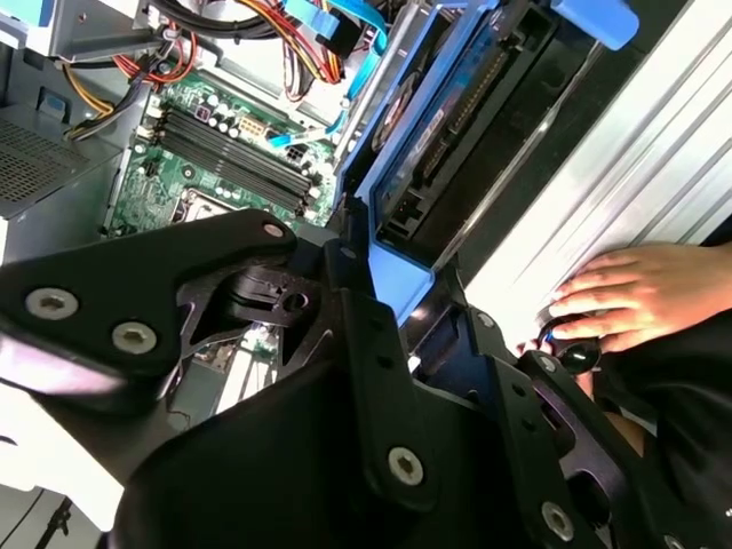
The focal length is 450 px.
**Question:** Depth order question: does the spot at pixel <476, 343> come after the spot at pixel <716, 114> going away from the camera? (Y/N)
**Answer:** N.

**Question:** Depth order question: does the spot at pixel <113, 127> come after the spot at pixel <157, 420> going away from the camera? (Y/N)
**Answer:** Y.

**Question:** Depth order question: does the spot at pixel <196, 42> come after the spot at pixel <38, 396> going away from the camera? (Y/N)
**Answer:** Y.

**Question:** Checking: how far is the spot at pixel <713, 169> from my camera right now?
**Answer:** 0.411 m.

